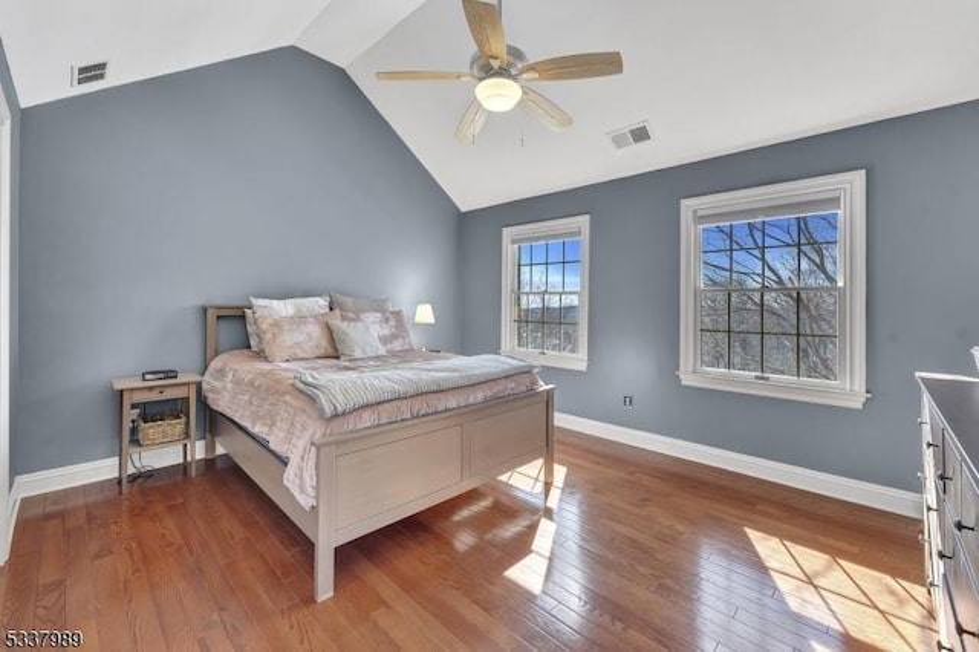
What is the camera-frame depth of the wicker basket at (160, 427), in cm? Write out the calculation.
Edge pixels: (135, 432), (187, 425)
Physical size across the line of sight ≈ 36.8 cm
Apparent size = sqrt((187 - 135)^2 + (432 - 425)^2) = 52 px
Focal length ≈ 440 px
Distance from the camera = focal length * physical size / apparent size = 440 * 36.8 / 52 = 311.4 cm
